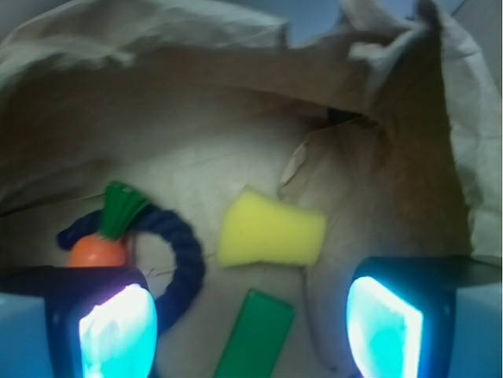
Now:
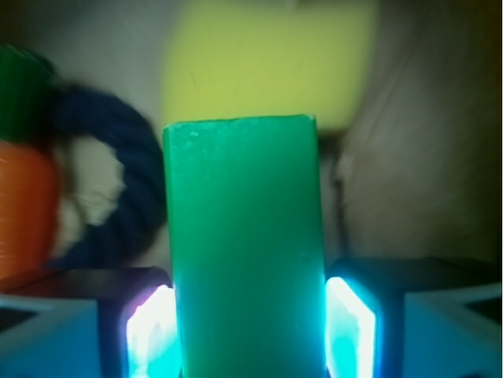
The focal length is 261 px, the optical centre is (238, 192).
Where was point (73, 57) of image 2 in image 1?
[145, 178]
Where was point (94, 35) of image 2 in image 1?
[161, 167]
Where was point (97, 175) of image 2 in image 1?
[153, 257]
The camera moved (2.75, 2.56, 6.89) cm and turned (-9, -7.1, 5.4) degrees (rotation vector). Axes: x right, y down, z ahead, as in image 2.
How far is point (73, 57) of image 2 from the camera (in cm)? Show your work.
In image 1: (145, 178)
Lens distortion: too large to triangulate
Depth by eye ≈ 10.3 cm
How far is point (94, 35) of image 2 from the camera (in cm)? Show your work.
In image 1: (161, 167)
Lens distortion: too large to triangulate
Depth by eye ≈ 10.1 cm
